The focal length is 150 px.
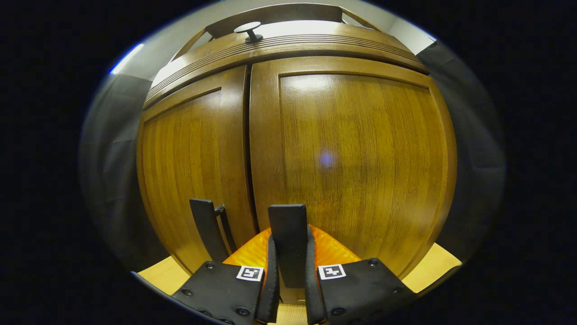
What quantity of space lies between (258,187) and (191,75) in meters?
0.196

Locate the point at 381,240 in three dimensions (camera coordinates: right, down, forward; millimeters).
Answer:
(104, 96, 119)

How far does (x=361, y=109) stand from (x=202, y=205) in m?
0.171

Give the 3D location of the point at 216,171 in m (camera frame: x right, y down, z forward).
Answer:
(-0.074, 0.007, 0.132)

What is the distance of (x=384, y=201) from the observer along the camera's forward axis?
114mm

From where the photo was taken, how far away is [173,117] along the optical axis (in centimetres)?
13.9

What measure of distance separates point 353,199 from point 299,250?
68 mm

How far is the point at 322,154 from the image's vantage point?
4.63 inches

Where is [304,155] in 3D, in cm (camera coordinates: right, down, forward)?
(1.3, -1.0, 11.9)

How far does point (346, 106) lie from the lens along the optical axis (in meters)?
0.110

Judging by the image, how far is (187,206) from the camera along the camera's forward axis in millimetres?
148

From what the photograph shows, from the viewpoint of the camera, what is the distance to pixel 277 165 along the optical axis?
0.397 feet

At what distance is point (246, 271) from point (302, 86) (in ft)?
0.531

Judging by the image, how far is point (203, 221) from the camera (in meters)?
0.105

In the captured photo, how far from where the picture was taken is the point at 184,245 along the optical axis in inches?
6.41

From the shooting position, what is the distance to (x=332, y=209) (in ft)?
0.399

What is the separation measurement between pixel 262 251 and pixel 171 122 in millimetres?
205

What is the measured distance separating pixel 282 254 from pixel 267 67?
19.5 centimetres
